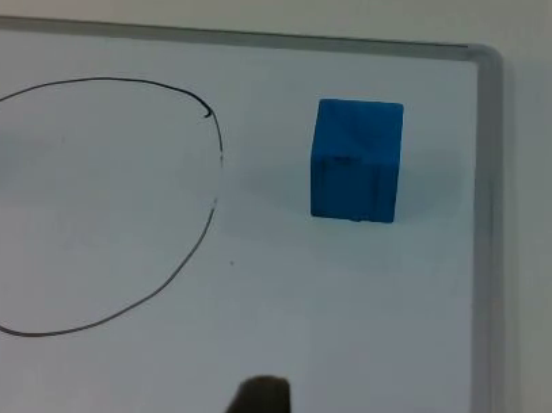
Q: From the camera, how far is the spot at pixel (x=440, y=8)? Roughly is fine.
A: 24 in or so.
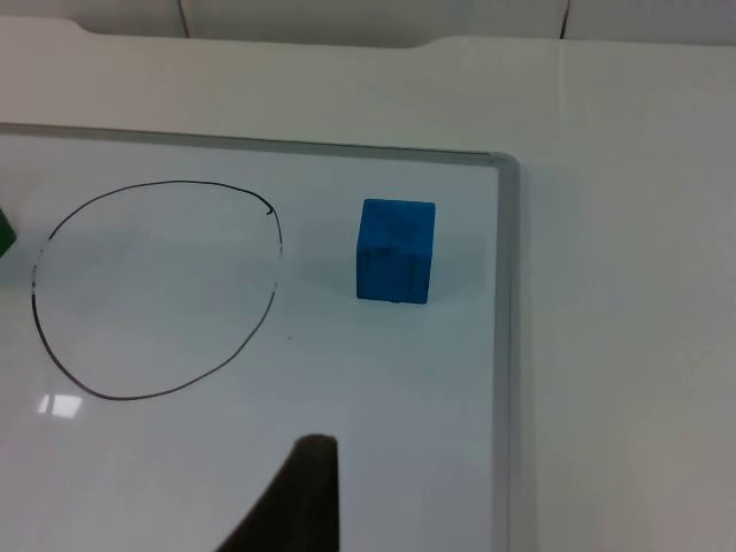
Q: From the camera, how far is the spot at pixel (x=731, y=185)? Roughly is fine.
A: 22 in or so.
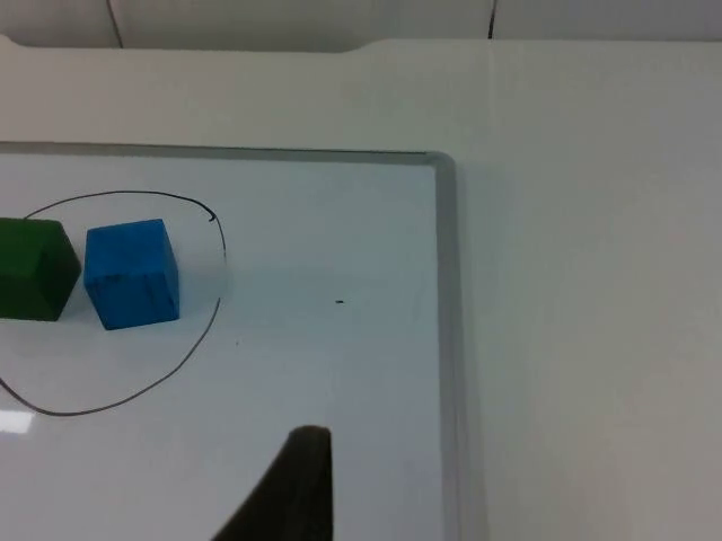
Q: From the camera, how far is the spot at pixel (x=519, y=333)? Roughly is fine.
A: 18 in or so.
